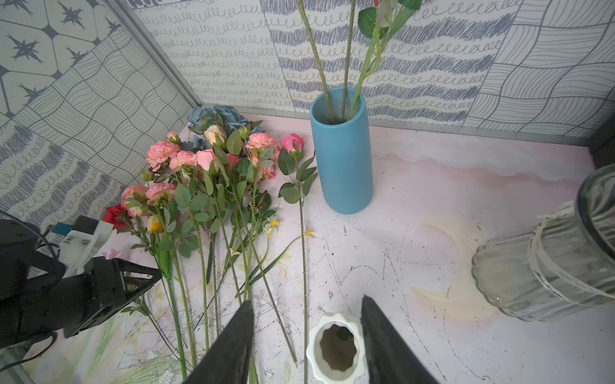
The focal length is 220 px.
How much should the hand move in the plane perpendicular to the gripper's axis to point right at the white ribbed vase at (335, 349)?
right 1.1 inches / down 4.9 inches
Along the gripper's forward direction, how far do the fingertips have left to the white ribbed vase at (335, 349)?
2.1 inches
The blue vase at (343, 159): nearer than 20 inches to the end effector's fingertips? Reply YES or NO.
YES
